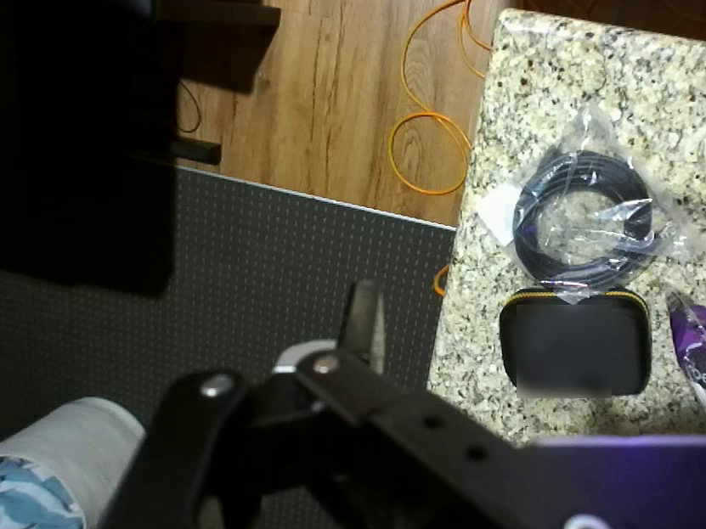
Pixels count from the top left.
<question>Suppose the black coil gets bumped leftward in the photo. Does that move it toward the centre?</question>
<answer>yes</answer>
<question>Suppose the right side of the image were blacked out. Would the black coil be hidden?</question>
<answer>yes</answer>
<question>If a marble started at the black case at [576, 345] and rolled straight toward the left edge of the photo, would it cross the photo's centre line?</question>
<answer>yes</answer>
